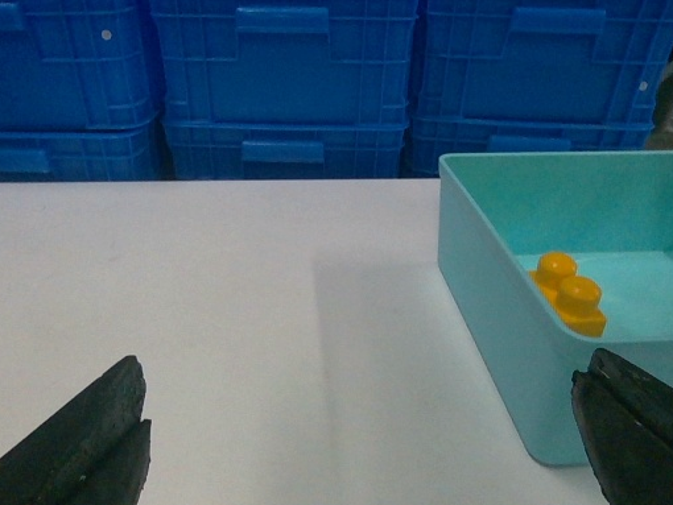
Q: Along the viewing direction, how far away is point (405, 267)?
A: 0.482 m
Q: How far does point (321, 214) lie from the point of view of this shot?
A: 0.564 m
Q: Depth of point (510, 285) from the viewer?
A: 0.308 m
Q: point (453, 13) further from lens than point (202, 402)
True or false?
A: true
Q: How far into the scene is point (482, 464), counting from the camera?
A: 0.306 m
Q: what is distance of point (339, 319) to the camera
A: 0.416 m
Q: how far between point (510, 285) and point (202, 402)
A: 0.202 m
